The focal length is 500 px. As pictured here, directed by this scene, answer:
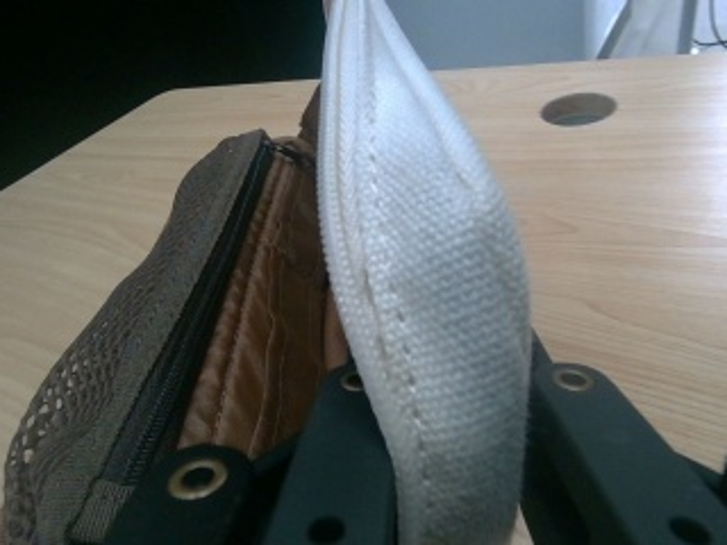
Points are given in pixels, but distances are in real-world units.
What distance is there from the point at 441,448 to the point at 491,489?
1.1 cm

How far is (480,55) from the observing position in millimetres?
1716

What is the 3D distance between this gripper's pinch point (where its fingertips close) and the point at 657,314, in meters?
0.130

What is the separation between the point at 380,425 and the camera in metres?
0.065

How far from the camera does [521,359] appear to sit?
0.068 m

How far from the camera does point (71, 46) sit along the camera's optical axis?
0.665 m

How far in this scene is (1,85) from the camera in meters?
0.603

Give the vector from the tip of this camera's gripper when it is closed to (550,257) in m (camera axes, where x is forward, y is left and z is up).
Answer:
(0.120, -0.074, 0.014)

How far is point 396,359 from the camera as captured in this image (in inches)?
2.50

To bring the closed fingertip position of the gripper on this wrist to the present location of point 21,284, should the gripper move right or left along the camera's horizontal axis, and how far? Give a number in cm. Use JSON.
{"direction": "left", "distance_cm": 26.1}

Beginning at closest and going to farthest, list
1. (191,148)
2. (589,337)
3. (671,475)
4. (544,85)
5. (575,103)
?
(671,475)
(589,337)
(575,103)
(544,85)
(191,148)

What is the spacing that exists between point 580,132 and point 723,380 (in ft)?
0.630

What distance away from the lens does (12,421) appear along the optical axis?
0.258 metres

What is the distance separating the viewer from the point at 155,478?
0.058 metres

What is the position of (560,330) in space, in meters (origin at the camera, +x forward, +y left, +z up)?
(0.200, -0.082, -0.024)

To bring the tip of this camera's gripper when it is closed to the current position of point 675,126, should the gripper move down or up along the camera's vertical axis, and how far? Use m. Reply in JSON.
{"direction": "up", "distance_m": 0.095}

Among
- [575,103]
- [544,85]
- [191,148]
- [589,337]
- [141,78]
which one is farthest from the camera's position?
[141,78]

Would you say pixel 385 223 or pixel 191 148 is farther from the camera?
pixel 191 148

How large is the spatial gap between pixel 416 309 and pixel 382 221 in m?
0.013

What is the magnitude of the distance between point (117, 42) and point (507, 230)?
81.0 centimetres

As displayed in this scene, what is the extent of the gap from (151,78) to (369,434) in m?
0.828

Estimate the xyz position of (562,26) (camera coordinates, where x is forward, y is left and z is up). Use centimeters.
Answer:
(154.8, -64.3, 79.7)

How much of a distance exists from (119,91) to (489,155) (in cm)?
61.4

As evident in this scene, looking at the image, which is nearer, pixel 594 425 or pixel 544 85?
pixel 594 425

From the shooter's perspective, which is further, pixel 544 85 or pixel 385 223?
pixel 544 85

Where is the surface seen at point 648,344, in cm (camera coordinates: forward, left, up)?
(18.2, -11.0, -2.8)

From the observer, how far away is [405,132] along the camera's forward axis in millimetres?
70
